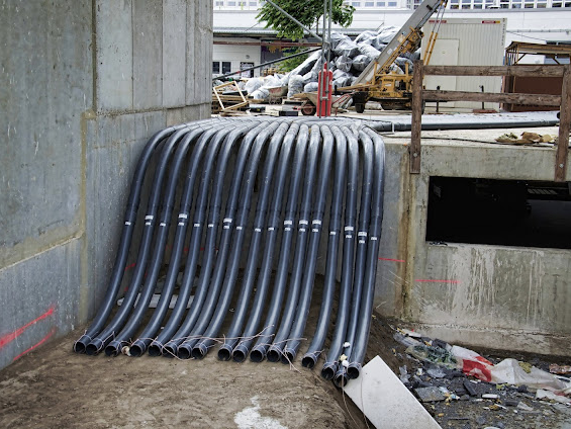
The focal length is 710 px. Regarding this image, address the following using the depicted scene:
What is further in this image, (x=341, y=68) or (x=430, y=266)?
(x=341, y=68)

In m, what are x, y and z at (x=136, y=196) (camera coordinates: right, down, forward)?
(-1.55, -0.18, 7.40)

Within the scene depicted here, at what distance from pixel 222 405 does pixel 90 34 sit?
361 cm

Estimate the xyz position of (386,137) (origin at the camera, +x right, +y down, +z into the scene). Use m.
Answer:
(1.38, -1.05, 9.71)

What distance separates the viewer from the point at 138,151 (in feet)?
25.7

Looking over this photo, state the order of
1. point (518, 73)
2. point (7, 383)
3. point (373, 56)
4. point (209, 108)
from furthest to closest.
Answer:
point (373, 56) > point (209, 108) > point (518, 73) > point (7, 383)

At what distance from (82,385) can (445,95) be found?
5521 millimetres

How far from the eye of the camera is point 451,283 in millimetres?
8777

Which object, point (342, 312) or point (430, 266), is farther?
point (430, 266)

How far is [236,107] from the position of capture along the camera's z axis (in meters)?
16.1

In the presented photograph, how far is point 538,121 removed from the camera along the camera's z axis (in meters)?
13.0

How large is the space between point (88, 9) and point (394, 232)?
14.3 ft

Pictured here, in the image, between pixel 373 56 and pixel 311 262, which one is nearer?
pixel 311 262

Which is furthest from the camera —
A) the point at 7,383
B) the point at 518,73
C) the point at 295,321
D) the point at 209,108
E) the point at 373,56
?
the point at 373,56

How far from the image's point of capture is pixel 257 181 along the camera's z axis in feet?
28.2

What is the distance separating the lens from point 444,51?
20.3m

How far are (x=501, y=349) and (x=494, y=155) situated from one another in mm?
2378

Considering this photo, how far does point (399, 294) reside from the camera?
883 centimetres

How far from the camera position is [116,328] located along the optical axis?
659 cm

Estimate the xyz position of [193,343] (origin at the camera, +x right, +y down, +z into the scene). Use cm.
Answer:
(-81, 114, 629)

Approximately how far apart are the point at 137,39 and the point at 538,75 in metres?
4.69

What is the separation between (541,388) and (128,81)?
558 centimetres

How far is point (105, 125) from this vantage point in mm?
6929
